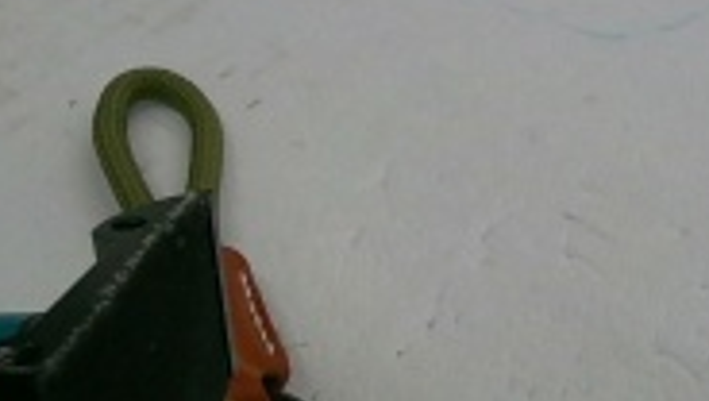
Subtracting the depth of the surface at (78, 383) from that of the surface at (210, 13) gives 16.8 cm.
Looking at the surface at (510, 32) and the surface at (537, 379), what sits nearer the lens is the surface at (537, 379).
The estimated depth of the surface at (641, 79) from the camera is 21.6 cm.
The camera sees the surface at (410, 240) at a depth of 18.2 cm.
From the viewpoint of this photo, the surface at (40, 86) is 22.6 cm away.
